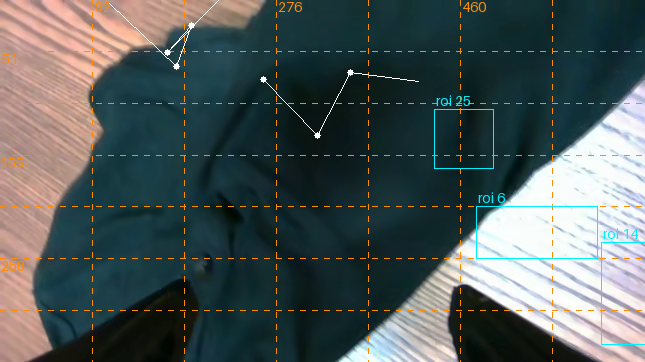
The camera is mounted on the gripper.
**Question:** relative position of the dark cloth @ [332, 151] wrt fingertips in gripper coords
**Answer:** right by 0.2 inches, up by 0.6 inches and forward by 3.2 inches

